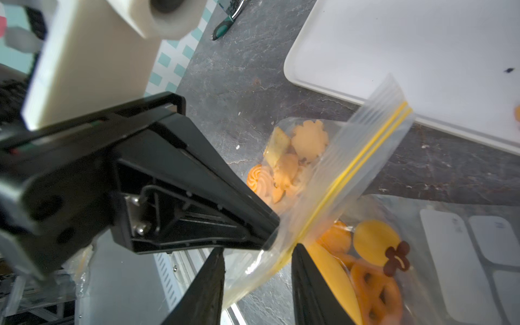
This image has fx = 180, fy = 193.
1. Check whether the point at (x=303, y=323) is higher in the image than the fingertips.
No
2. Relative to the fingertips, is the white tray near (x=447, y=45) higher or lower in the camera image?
Higher
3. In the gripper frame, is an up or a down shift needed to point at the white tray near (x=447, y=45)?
Up
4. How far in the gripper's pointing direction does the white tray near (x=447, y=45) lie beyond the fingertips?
127 mm
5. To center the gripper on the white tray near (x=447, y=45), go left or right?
Right
